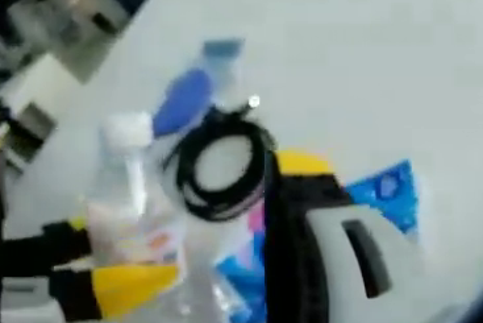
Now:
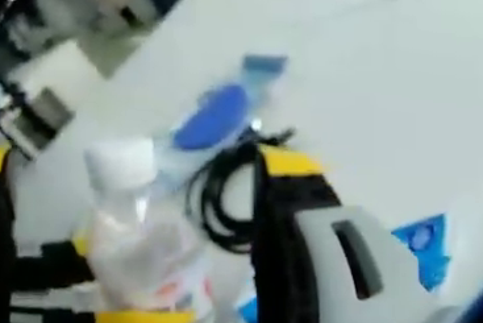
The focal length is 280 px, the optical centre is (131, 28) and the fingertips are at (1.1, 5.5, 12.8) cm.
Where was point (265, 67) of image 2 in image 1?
[224, 51]
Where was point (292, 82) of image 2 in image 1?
[249, 60]
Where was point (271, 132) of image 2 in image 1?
[233, 108]
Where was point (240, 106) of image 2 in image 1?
[204, 88]
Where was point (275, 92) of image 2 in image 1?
[235, 72]
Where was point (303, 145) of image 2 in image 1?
[263, 116]
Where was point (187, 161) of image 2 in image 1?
[160, 146]
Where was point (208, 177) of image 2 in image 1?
[180, 158]
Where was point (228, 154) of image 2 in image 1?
[197, 134]
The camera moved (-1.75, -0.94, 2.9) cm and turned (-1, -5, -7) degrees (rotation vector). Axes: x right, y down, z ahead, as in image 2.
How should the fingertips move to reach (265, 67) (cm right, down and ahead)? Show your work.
Match in image 1: (224, 51)
Lens distortion: too large to triangulate
Estimated depth ~ 33.0 cm
Right of the camera ~ 17.2 cm
Down from the camera ~ 5.1 cm
Offset = (right, down, depth) - fingertips = (17.2, 5.1, 33.0) - (1.1, 5.5, 12.8) = (16.1, -0.4, 20.2) cm
Would closing now pinch that exact spot? no
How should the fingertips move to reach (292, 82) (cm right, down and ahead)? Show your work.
Match in image 1: (249, 60)
Lens distortion: too large to triangulate
Estimated depth ~ 29.6 cm
Right of the camera ~ 19.6 cm
Down from the camera ~ 6.5 cm
Offset = (right, down, depth) - fingertips = (19.6, 6.5, 29.6) - (1.1, 5.5, 12.8) = (18.5, 1.0, 16.8) cm
Would closing now pinch that exact spot? no
